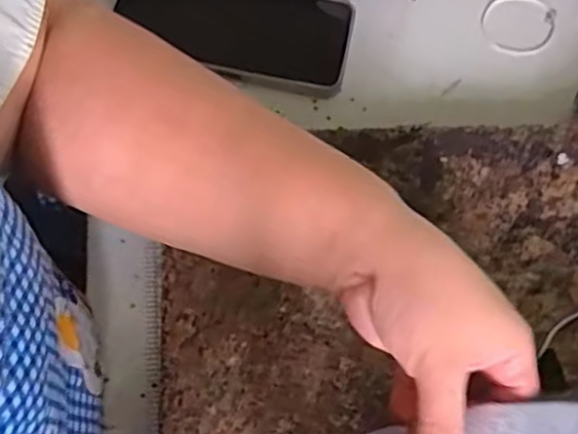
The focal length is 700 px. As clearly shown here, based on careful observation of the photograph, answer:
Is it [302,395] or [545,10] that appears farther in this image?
[545,10]

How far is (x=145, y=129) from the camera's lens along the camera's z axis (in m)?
0.328

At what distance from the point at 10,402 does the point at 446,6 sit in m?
0.413

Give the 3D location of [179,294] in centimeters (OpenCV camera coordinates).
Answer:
(-6.2, 4.4, 40.0)

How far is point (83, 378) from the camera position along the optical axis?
1.095 ft

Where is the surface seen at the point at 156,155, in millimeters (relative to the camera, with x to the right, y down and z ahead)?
(-62, -29, 328)

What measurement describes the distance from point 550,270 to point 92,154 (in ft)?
0.888

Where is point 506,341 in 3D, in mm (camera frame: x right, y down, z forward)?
(97, 56, 312)

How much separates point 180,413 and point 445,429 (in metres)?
0.147

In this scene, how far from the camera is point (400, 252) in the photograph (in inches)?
12.10

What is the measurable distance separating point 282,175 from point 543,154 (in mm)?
206

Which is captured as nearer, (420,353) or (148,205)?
(420,353)

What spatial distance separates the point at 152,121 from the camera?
32.7 cm

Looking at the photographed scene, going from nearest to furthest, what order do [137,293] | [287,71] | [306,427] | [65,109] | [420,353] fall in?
[420,353] → [65,109] → [306,427] → [137,293] → [287,71]

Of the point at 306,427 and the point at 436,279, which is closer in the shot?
the point at 436,279

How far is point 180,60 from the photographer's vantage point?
1.133ft

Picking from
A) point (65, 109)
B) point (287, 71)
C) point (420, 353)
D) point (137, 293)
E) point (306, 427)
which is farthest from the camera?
point (287, 71)

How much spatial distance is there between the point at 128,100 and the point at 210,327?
0.137 metres

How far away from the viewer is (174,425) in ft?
1.227

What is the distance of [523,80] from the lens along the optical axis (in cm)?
49.8

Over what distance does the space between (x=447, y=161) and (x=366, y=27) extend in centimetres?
13.1

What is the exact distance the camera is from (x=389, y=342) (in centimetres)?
30.9

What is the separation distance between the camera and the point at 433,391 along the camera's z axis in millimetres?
300
